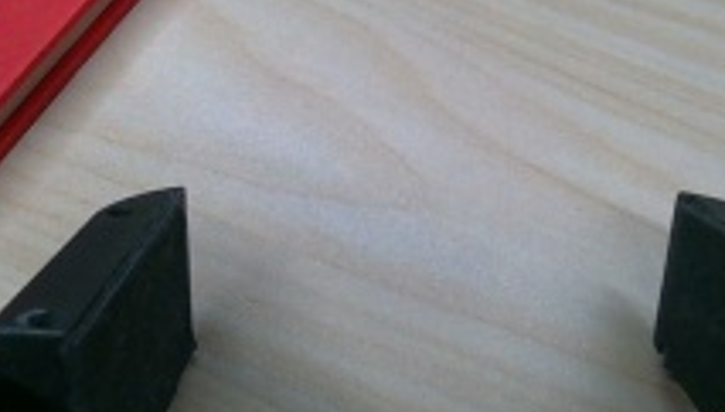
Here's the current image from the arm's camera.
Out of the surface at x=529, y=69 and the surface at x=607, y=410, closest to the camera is the surface at x=607, y=410.
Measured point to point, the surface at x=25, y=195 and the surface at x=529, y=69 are 8.7 cm apart.
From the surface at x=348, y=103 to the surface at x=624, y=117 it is 4.7 cm.
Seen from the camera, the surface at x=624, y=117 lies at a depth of 12.6 cm.
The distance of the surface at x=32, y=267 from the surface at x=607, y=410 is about 8.5 cm.
